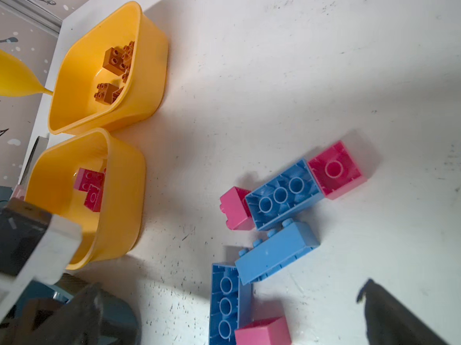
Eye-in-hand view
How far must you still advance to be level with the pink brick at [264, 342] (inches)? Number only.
2.0

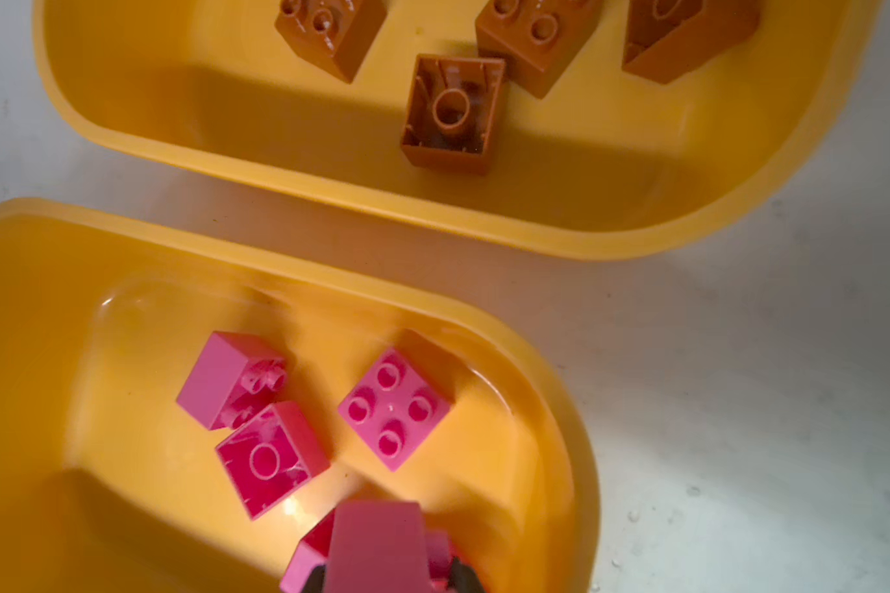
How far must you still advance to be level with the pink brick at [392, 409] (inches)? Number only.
2.8

